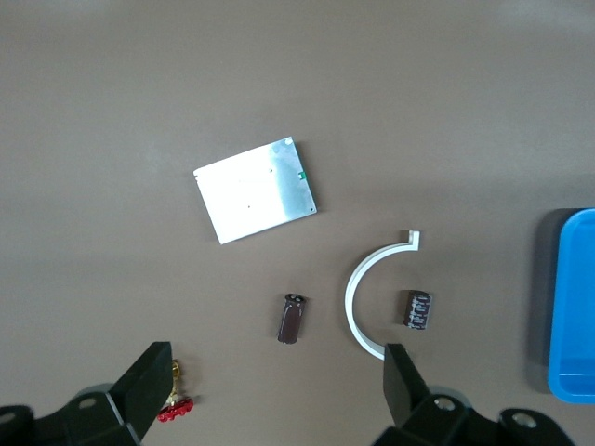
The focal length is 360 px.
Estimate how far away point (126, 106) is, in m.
0.480
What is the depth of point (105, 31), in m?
0.468
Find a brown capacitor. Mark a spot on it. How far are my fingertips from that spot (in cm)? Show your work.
Where the fingertips would meet: at (277, 363), depth ≈ 16.4 cm
Brown capacitor: at (294, 301), depth ≈ 48.6 cm
Forward = object depth - fingertip depth = 48.6 - 16.4 = 32.2 cm
Right of the fingertips ≈ 0.2 cm
Down from the fingertips ≈ 3.8 cm
Straight-line distance = √(forward² + right² + down²) = √(32.2² + 0.2² + 3.8²) = 32.4 cm
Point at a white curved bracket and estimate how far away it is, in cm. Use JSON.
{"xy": [375, 348], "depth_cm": 49.2}
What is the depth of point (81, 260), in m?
0.511
